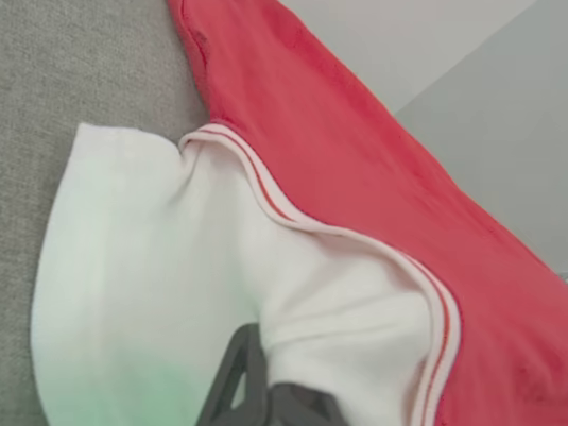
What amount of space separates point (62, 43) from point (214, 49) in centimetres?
7.2

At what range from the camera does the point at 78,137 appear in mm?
161

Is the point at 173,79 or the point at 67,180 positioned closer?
the point at 67,180

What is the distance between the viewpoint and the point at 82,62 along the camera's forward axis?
0.622 ft

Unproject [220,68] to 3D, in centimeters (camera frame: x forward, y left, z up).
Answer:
(23.6, 2.8, 6.4)

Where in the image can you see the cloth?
(331, 336)

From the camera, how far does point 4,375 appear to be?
4.54 inches

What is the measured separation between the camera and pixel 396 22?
2.099 feet

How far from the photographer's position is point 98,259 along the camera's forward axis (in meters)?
0.143

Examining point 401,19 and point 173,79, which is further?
point 401,19

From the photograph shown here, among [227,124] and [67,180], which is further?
[227,124]

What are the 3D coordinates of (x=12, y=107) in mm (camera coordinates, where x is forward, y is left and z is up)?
(157, 81, 31)

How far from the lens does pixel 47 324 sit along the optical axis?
0.416ft

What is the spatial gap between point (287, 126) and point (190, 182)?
0.275 ft

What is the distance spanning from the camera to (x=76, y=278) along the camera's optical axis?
13.7 centimetres

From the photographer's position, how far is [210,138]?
0.188 meters

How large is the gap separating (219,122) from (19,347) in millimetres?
121

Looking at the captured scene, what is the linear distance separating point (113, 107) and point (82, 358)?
0.096 metres
